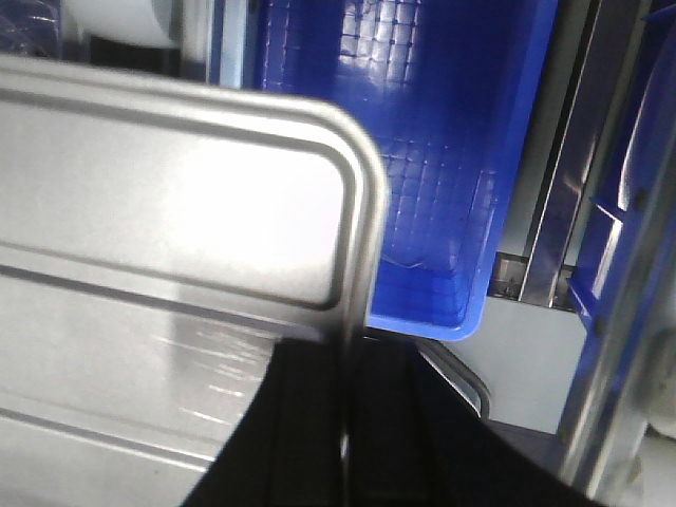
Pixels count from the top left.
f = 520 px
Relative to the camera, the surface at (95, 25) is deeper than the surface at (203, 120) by 4 centimeters.
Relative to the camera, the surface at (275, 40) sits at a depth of 62 centimeters.
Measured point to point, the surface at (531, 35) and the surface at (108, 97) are 41 centimeters apart.
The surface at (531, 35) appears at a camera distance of 44 centimeters.
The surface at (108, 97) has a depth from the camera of 11 centimeters.
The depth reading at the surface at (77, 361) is 12 centimeters.
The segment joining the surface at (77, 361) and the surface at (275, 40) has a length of 57 centimeters.
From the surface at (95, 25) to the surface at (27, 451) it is 12 centimeters.
